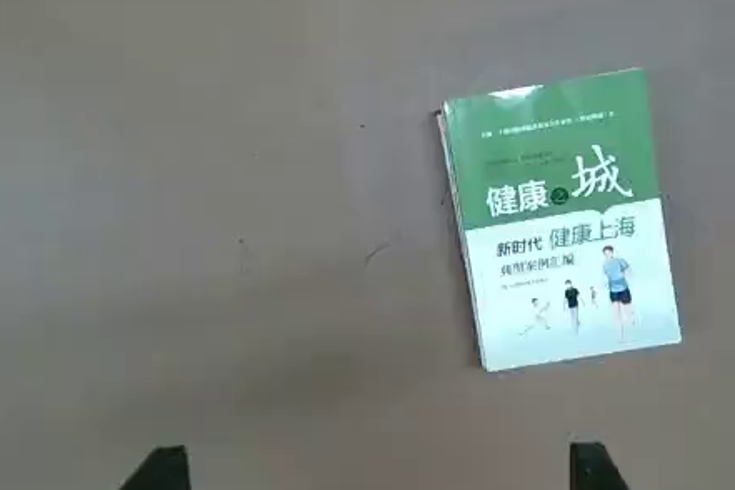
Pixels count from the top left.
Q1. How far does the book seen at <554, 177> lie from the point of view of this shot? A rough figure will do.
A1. approximately 0.56 metres

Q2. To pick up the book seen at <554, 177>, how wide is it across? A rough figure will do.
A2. approximately 0.18 metres

